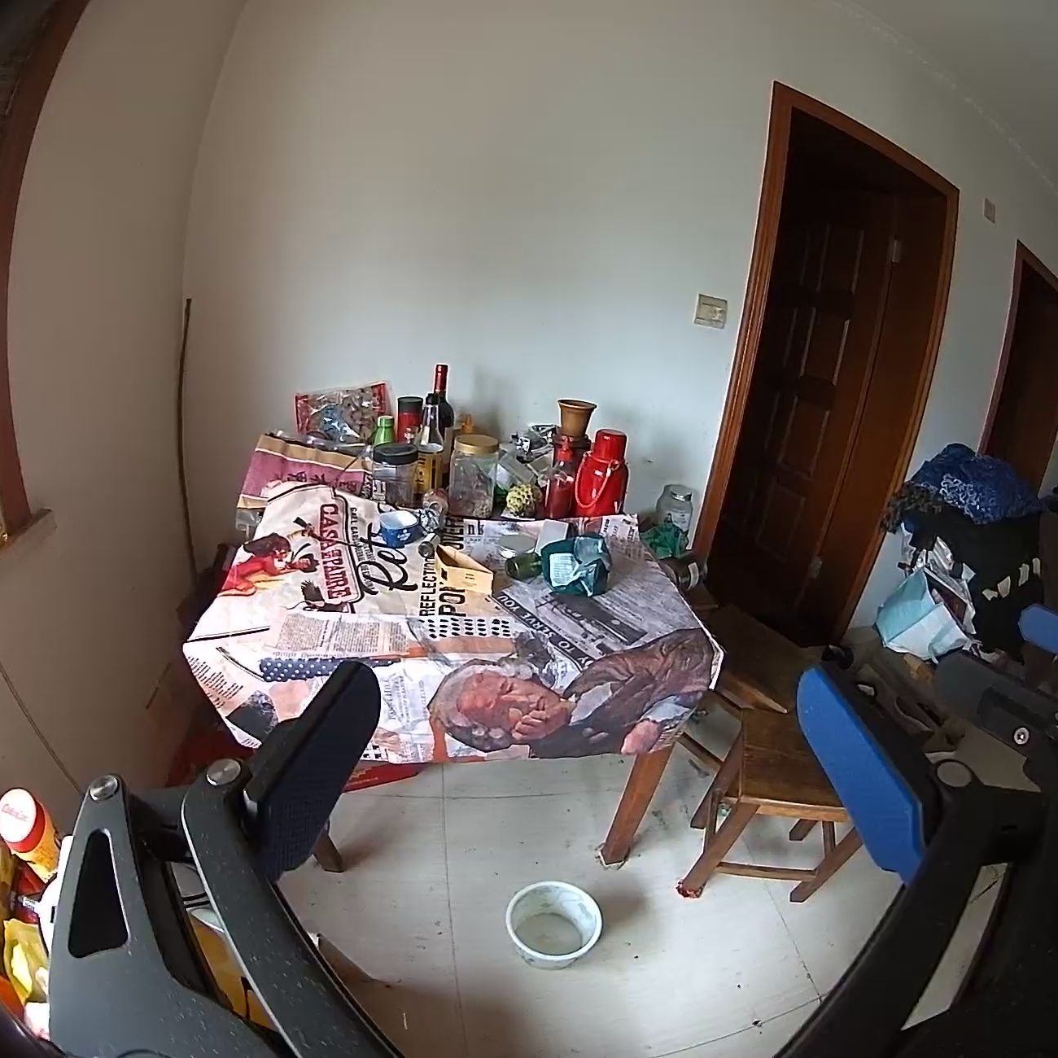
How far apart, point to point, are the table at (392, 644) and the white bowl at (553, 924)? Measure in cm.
Around 78.2 cm, point to point.
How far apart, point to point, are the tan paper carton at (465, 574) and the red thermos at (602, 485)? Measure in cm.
Around 35.3 cm, point to point.
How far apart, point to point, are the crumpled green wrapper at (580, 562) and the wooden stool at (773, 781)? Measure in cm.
Around 55.6 cm, point to point.
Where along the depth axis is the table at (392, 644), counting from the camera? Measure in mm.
I'd say 621 mm.
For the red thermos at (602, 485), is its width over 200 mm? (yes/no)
No
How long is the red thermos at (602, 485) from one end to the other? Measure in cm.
I'd put the red thermos at (602, 485) at 17.5 cm.
